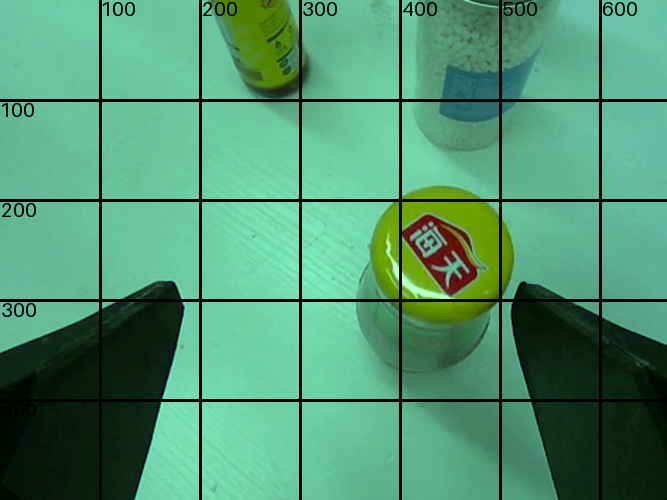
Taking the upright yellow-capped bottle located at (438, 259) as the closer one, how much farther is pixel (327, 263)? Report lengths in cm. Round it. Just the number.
19
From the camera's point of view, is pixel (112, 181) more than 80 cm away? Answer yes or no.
No
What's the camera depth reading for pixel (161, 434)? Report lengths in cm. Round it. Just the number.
31
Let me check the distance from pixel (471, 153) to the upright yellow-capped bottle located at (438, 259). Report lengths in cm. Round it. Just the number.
22
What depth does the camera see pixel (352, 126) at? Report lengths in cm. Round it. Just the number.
34
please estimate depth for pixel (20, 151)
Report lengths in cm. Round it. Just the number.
36
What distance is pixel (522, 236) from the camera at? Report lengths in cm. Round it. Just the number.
31
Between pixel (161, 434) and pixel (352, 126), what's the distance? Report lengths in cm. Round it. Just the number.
21
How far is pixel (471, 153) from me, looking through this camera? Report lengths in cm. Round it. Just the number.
33
